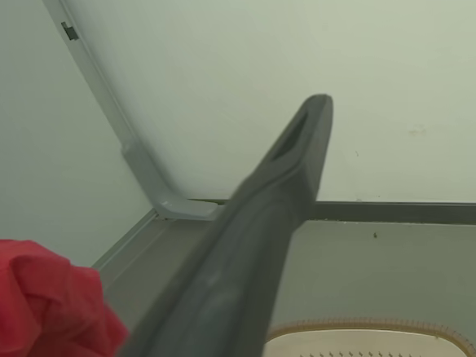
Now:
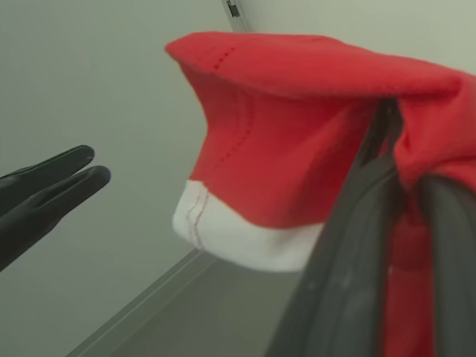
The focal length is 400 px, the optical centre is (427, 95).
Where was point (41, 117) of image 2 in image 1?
out of view
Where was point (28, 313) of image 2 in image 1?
out of view
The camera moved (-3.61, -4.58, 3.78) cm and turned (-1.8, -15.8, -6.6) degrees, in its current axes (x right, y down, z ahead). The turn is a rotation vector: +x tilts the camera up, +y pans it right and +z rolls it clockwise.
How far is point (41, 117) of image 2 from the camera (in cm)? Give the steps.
Match in image 1: out of view, so can't triangulate
Estimated depth ≈ 54.5 cm
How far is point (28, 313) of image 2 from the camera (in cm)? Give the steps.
Match in image 1: out of view, so can't triangulate
Estimated depth ≈ 53.6 cm
